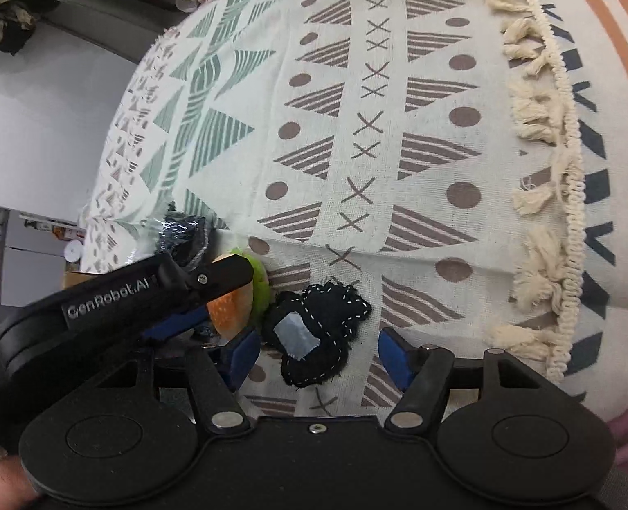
Depth-wise, the grey square at [296, 335] or the surface at [411, 411]: which comes first?
surface at [411, 411]
How far is the surface at [231, 69] from where the picture was taken, in cm?
26.5
is the surface at [505, 334] more distant from the lens than the surface at [96, 79]
No.
Find the real distance, not the image one, between the grey square at [296, 335] and the surface at [96, 79]. Use cm.
169.4
In this picture, how far from the camera is the surface at [187, 289], in cm?
11.5
How far from the surface at [505, 334] is the surface at [185, 138], in cm?
33.9
